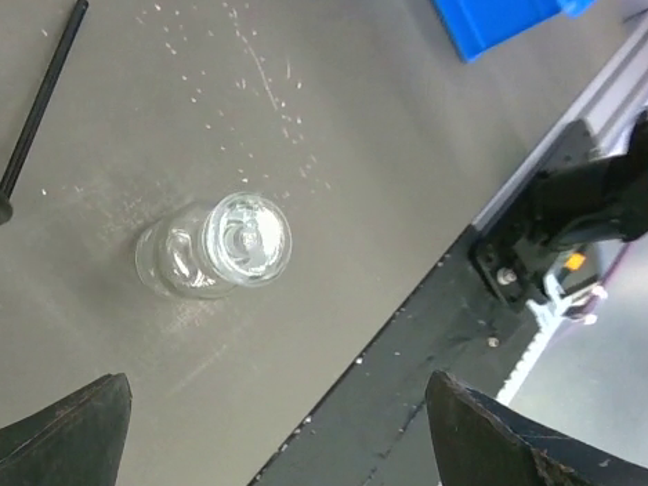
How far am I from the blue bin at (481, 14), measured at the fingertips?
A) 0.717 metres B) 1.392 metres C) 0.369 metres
C
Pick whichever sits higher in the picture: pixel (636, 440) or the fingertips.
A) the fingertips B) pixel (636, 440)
A
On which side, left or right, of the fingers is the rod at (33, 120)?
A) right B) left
B
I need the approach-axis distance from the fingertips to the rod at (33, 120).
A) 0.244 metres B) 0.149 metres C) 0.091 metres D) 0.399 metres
B
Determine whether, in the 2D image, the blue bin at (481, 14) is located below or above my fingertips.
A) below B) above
B
